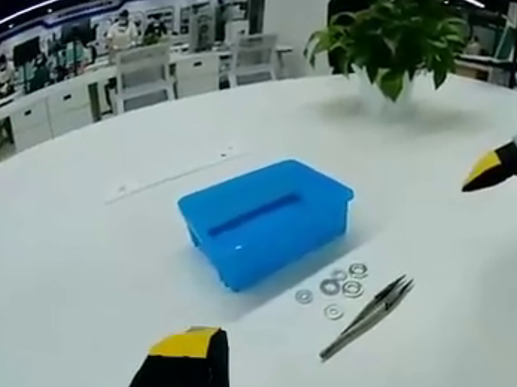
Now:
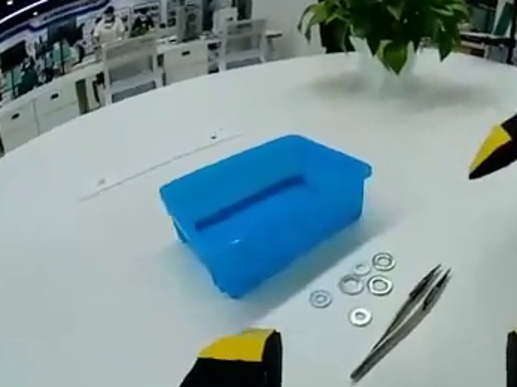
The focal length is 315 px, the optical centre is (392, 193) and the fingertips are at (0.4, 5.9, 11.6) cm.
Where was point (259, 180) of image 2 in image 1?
[263, 197]
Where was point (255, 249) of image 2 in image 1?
[256, 255]
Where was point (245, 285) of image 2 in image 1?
[245, 282]
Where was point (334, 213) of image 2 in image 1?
[321, 228]
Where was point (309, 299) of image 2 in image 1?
[294, 297]
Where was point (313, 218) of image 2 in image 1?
[304, 231]
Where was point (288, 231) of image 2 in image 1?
[283, 241]
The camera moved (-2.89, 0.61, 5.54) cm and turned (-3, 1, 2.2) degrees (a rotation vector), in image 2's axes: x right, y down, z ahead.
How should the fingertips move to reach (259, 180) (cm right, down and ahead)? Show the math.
In image 1: (263, 197)
Lens distortion: small
Corrected for the turn = (263, 197) rotated by (3, -1, -2.2) degrees = (256, 186)
Shift in y = 186 − 180 = 6 px, too small to triangulate
Depth ≈ 31.6 cm
Right of the camera ≈ -14.2 cm
Down from the camera ≈ -1.3 cm
From the fingertips = (right, down, depth) − fingertips = (-14.2, -1.3, 31.6) − (0.4, 5.9, 11.6) = (-14.6, -7.2, 20.0) cm
Would the fingertips close on that exact spot? no
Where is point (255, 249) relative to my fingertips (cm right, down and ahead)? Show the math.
In image 1: (256, 255)
Lens distortion: too large to triangulate
Depth ≈ 20.4 cm
Right of the camera ≈ -9.6 cm
Down from the camera ≈ 4.0 cm
From the fingertips = (right, down, depth) − fingertips = (-9.6, 4.0, 20.4) − (0.4, 5.9, 11.6) = (-10.0, -1.9, 8.8) cm
Would the fingertips close on that exact spot? no
